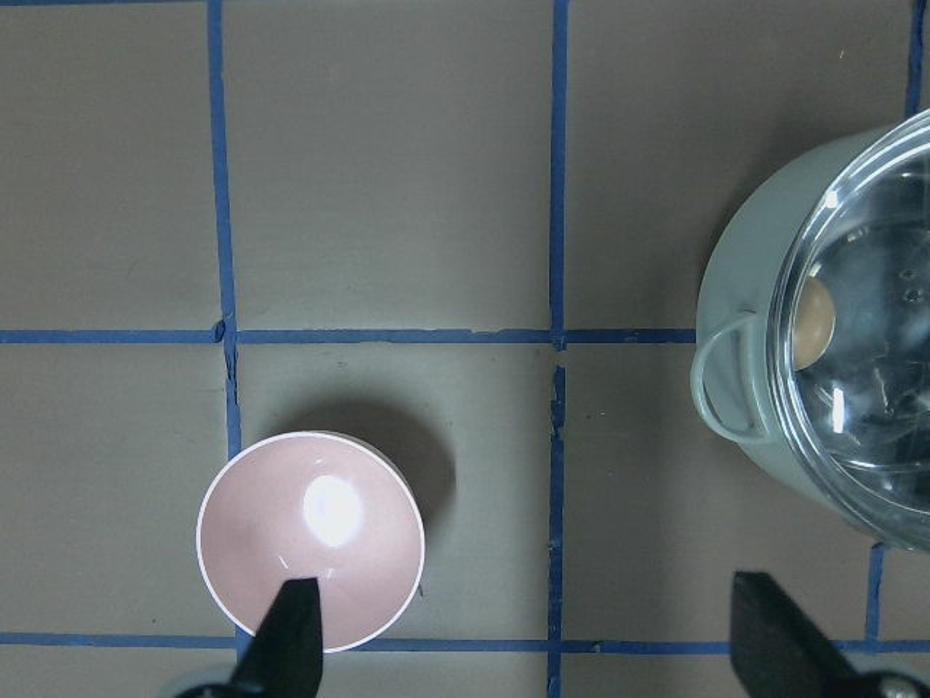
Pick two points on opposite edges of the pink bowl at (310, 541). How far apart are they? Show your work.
Actual span: about 14.9 cm
Edges: (199, 509), (423, 566)
Span in the image = sqrt((423 - 199)^2 + (566 - 509)^2) = 231 px
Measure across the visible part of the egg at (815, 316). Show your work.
Actual span: about 5.3 cm
Edges: (808, 365), (821, 282)
Span in the image = sqrt((821 - 808)^2 + (365 - 282)^2) = 84 px
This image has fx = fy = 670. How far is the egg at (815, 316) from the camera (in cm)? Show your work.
Depth = focal length * actual span / span in the image = 670 * 5.3 / 84 = 42.3 cm
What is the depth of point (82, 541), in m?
0.51
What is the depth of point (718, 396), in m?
0.42
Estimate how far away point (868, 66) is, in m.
0.46
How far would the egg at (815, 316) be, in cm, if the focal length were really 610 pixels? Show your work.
Depth = focal length * actual span / span in the image = 610 * 5.3 / 84 = 38.5 cm
